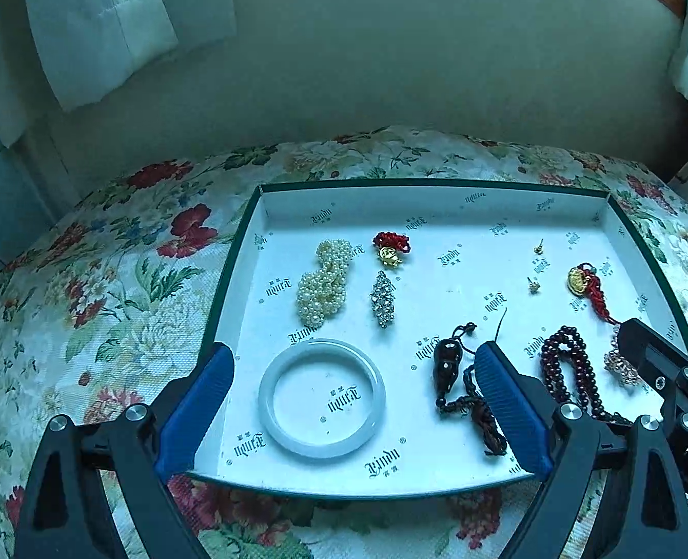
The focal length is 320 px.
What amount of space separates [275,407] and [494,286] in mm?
164

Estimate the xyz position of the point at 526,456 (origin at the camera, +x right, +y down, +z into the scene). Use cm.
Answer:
(4.8, 4.9, 6.5)

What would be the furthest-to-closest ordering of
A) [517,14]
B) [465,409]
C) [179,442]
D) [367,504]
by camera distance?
[517,14]
[465,409]
[367,504]
[179,442]

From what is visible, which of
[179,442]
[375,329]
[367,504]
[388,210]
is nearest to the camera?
[179,442]

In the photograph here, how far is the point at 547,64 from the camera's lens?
0.322 metres

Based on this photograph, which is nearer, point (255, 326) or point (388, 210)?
point (255, 326)

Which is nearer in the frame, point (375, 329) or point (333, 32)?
point (375, 329)

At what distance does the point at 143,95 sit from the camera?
0.339 meters

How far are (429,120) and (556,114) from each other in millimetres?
234

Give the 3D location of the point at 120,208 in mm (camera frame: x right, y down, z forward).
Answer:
(-298, -89, 336)

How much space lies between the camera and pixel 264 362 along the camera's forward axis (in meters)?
0.183

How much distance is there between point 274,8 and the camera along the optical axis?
0.921 feet

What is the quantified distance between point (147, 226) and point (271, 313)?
21.8 cm

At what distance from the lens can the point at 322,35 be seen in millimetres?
315

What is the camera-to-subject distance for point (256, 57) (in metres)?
0.329

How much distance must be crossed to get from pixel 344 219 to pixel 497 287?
0.427 ft

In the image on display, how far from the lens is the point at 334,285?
8.21 inches

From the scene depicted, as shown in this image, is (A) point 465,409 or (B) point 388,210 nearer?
(A) point 465,409

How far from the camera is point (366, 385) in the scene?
0.171 meters

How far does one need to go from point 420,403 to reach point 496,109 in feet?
1.455

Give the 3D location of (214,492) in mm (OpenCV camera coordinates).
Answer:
(-72, 118, 135)

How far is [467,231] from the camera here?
24.0 cm

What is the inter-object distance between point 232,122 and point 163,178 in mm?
124
